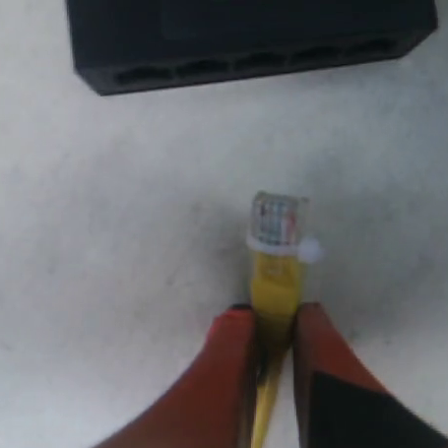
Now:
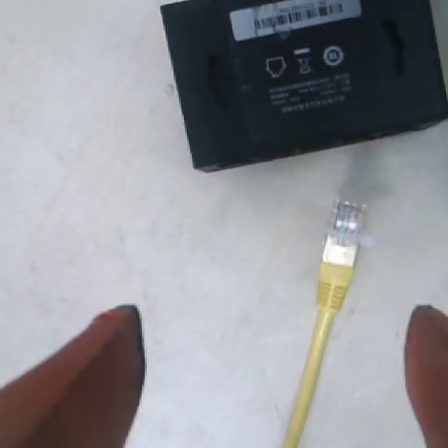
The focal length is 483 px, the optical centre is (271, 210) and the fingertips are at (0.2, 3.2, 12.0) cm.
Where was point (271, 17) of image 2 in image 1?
out of view
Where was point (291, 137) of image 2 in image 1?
[222, 35]
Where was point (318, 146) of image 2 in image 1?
[261, 59]
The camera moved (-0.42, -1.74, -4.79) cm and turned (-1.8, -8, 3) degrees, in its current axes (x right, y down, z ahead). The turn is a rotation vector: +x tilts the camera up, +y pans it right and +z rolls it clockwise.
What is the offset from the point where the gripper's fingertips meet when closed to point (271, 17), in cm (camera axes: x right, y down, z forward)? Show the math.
In image 1: out of view, so can't triangulate
Estimated depth ≈ 15.0 cm
Right of the camera = (x - centre x) × depth / focal length = (271 - 271) × 15.0 / 483 = 0.0 cm
Down from the camera = (y - centre y) × depth / focal length = (17 - 210) × 15.0 / 483 = -6.0 cm
From the fingertips = (right, down, depth) - fingertips = (0.0, -6.0, 15.0) - (0.2, 3.2, 12.0) = (-0.2, -9.2, 3.0) cm
Between the fingers? no
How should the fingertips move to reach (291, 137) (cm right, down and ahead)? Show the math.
In image 1: (222, 35)
Lens distortion: small
Without the rotation = (222, 35) rotated by (1.8, 8, -3) degrees = (280, 20)
Disparity in y = 20 - 137 = -117 px
Pixels from centre = 20 - 210 = -190 px
Depth = (focal length × move down - pixels from centre × move ahead) / disparity = (483 × (-1.74) - (-190) × (-4.79)) / (-117) = (-840.42 - 910.1) / (-117) = -1750.52 / (-117) = 15.0 cm
Right of the camera = (x - centre x) × depth / focal length = (291 - 271) × 15.0 / 483 = 0.6 cm
Down from the camera = (y - centre y) × depth / focal length = (137 - 210) × 15.0 / 483 = -2.3 cm
From the fingertips = (right, down, depth) - fingertips = (0.6, -2.3, 15.0) - (0.2, 3.2, 12.0) = (0.4, -5.5, 3.0) cm
Between the fingers? no
